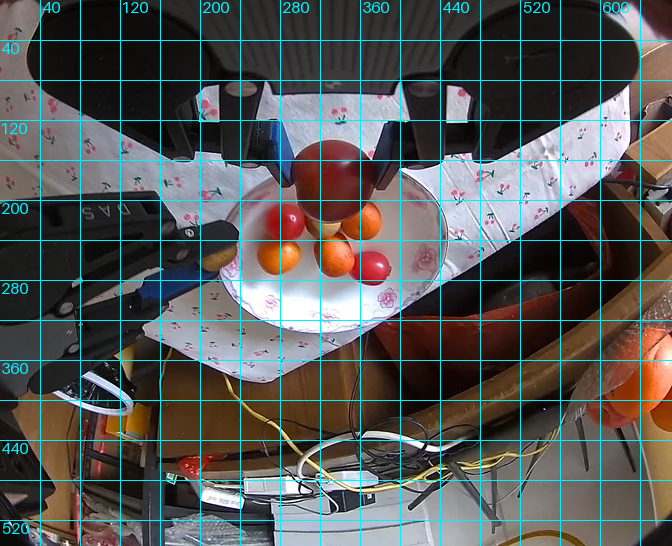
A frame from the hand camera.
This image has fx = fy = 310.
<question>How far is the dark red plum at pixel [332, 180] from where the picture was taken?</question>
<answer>0.135 metres.</answer>
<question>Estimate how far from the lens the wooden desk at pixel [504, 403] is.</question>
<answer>0.248 metres.</answer>
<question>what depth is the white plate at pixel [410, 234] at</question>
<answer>0.258 metres.</answer>
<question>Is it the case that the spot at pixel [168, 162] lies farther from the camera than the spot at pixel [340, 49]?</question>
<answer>Yep.</answer>
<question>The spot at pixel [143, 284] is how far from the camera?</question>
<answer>0.157 metres.</answer>
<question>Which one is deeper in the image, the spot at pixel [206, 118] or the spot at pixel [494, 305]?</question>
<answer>The spot at pixel [494, 305].</answer>
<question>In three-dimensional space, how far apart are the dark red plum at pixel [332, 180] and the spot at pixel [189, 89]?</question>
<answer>0.085 metres.</answer>
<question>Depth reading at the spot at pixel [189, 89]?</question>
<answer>0.056 metres.</answer>
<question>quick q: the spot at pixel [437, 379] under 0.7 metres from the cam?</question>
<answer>Yep.</answer>
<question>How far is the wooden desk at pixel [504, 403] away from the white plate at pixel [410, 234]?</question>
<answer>0.191 metres.</answer>
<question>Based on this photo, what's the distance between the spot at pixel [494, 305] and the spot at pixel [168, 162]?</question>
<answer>0.392 metres.</answer>
